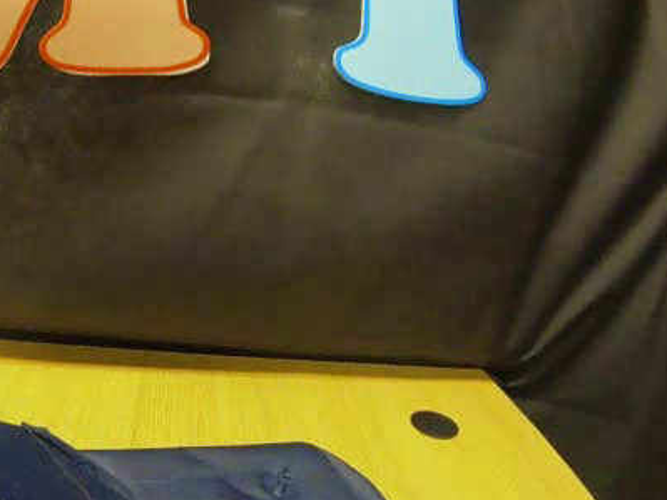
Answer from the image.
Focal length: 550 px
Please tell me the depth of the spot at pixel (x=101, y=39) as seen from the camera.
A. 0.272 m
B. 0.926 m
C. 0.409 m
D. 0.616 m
C
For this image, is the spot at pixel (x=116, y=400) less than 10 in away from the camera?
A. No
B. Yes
A
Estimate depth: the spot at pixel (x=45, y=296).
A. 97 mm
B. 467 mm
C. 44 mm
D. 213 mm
B
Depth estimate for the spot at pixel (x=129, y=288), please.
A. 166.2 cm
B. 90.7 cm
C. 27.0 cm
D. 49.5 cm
D
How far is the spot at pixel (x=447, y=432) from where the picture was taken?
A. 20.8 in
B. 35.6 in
A
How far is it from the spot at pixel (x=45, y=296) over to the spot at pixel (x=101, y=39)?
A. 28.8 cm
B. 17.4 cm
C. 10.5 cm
A
